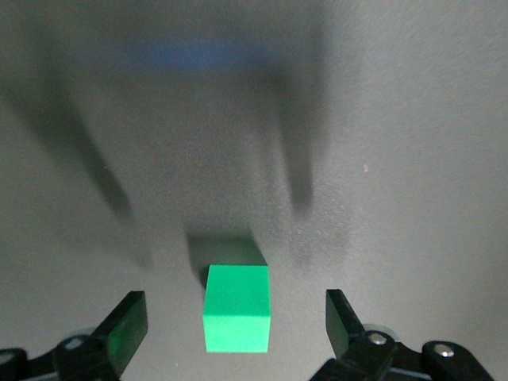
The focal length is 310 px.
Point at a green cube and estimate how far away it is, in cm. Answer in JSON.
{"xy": [236, 313], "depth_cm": 15.7}
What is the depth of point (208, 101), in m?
0.12
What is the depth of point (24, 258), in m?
0.17
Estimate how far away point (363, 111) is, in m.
0.13
